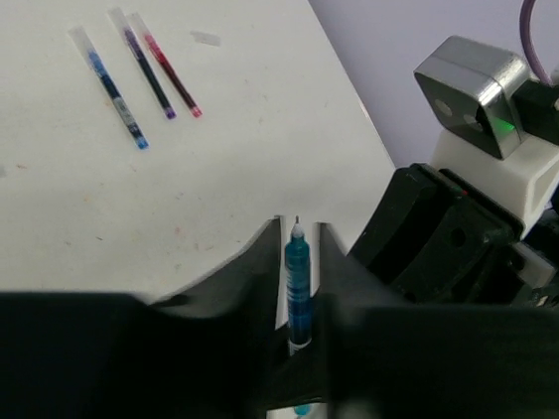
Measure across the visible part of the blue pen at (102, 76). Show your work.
True size ≈ 14.7 cm
Endpoints: (74, 28), (144, 148)
Apparent size = √((144 − 74)² + (148 − 28)²) = 139 px
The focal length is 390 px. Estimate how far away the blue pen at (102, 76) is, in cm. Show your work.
Distance from the camera = focal length × true size / apparent size = 390 × 14.7 / 139 = 41.2 cm
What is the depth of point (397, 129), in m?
0.847
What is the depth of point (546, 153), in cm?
15.2
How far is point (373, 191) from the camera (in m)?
0.721
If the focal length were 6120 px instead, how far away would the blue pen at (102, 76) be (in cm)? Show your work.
Distance from the camera = focal length × true size / apparent size = 6120 × 14.7 / 139 = 647.2 cm
